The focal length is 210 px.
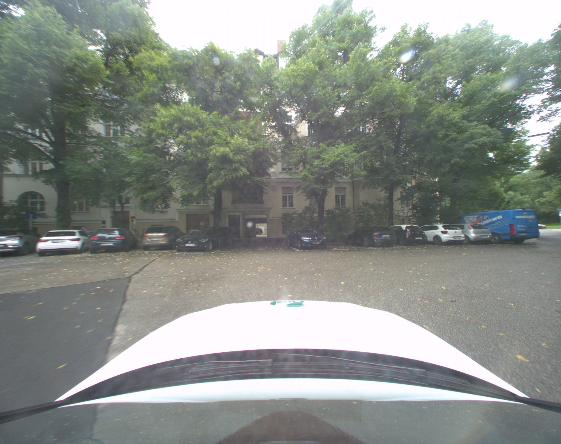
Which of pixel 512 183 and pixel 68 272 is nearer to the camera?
pixel 68 272

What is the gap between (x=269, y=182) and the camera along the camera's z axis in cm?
2336

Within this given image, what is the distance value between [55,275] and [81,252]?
7.35 metres

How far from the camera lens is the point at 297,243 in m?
13.5

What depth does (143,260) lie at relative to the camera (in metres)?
9.16

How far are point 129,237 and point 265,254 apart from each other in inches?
367

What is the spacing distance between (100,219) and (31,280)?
19.4 m

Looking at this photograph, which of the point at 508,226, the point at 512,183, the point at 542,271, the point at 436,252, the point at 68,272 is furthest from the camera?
the point at 512,183

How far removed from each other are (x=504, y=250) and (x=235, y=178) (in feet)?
48.2

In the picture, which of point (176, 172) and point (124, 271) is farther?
point (176, 172)

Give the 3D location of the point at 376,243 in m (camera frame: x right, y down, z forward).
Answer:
(5.88, 1.40, 13.33)

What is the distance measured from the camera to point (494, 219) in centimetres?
1478

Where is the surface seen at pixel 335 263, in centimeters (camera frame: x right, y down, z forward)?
(181, 152, 750)

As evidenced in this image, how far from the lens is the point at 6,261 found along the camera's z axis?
10051 millimetres

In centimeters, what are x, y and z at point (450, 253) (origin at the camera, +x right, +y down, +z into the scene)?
(784, 151, 988)

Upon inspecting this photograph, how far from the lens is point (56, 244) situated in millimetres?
11436

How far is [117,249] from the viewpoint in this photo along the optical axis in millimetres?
12402

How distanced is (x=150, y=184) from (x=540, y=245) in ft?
77.1

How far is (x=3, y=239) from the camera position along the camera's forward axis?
11.1 meters

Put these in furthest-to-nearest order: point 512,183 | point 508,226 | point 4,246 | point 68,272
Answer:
point 512,183
point 508,226
point 4,246
point 68,272

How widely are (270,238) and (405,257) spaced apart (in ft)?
49.2

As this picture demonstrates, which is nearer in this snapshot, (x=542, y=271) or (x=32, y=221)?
(x=542, y=271)

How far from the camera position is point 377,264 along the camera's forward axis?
7.34 metres
